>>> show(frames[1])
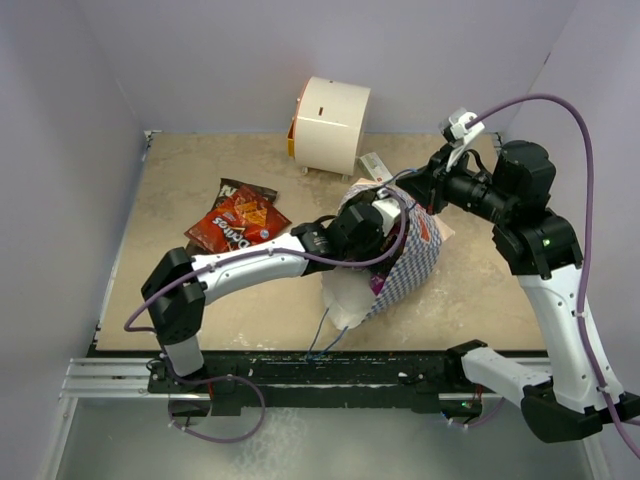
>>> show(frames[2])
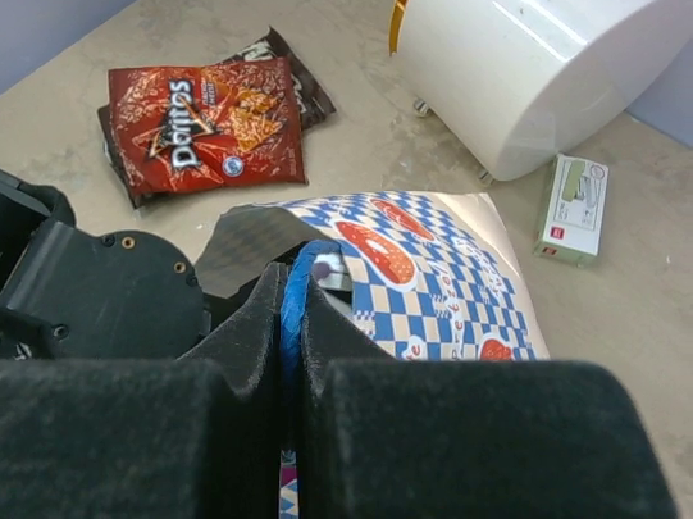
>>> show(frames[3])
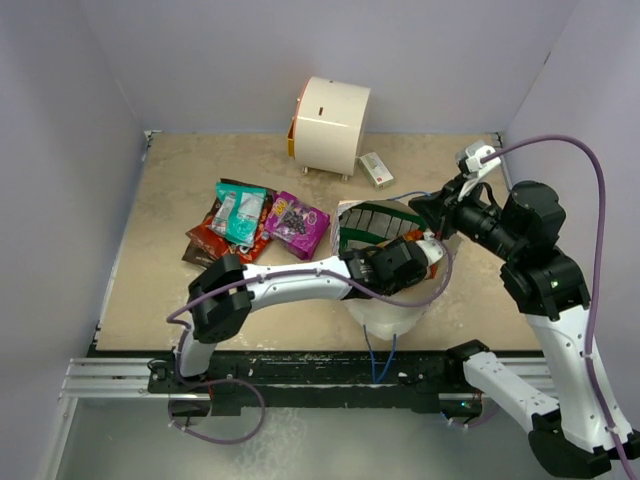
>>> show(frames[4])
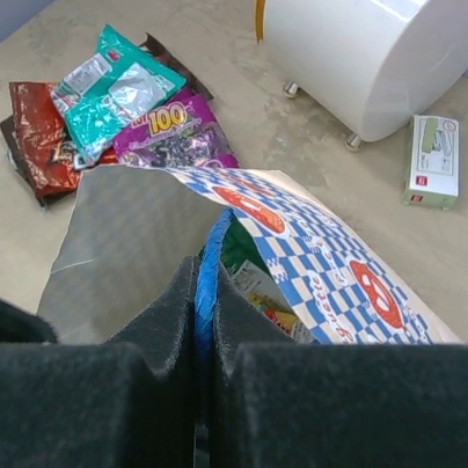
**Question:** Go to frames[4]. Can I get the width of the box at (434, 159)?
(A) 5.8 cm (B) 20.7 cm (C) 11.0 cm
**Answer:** A

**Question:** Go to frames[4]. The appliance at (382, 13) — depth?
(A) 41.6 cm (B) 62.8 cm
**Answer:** A

